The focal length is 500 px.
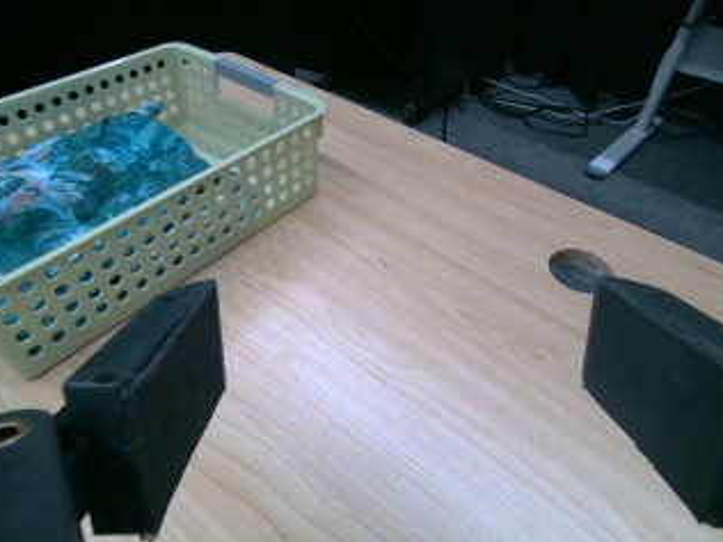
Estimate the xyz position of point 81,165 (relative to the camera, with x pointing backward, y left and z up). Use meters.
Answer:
(-0.377, 0.214, 0.080)

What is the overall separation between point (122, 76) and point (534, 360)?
434 mm

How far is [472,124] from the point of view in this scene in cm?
184.5

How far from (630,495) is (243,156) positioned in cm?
31.4

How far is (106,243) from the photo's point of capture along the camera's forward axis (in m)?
0.299

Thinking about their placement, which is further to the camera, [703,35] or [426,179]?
[703,35]

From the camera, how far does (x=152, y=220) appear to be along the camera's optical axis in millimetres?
315

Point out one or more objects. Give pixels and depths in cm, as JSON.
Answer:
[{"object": "basket", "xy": [159, 243], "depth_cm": 33.0}]

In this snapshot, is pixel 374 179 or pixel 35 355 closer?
pixel 35 355

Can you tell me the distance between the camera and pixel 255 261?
38.8 centimetres

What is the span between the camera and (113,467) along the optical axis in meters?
0.064

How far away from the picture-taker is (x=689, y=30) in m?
1.529

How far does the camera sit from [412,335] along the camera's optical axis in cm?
34.2

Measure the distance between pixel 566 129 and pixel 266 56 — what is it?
3.629ft

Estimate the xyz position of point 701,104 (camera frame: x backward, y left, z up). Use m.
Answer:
(-1.852, -1.270, 0.624)

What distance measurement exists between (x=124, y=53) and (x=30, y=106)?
132.4 cm

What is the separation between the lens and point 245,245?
1.312ft

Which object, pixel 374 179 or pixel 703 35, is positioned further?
pixel 703 35
